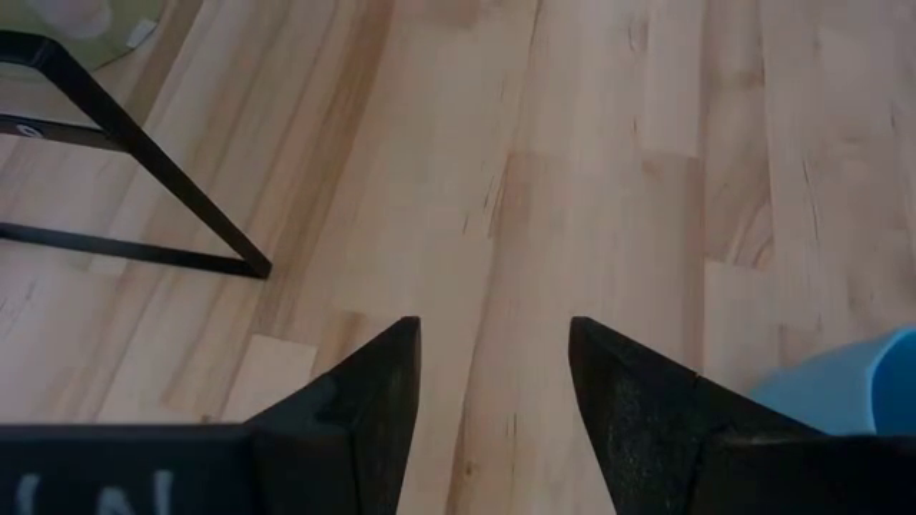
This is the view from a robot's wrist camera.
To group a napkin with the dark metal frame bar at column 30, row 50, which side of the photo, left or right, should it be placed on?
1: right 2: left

2

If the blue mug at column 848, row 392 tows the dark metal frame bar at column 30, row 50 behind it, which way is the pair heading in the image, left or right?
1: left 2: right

2

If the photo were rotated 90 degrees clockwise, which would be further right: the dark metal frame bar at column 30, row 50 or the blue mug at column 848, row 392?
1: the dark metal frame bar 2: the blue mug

1

